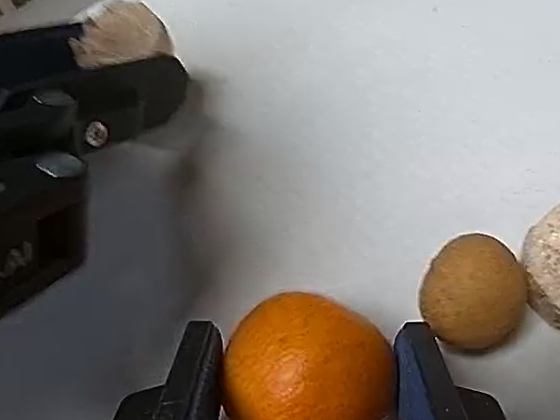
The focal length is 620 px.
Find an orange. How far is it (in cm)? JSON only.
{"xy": [305, 375], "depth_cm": 10.2}
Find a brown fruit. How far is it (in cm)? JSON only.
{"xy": [472, 289], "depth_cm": 11.9}
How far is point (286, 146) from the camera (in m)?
0.169
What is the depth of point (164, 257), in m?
0.155
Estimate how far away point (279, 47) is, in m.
0.190
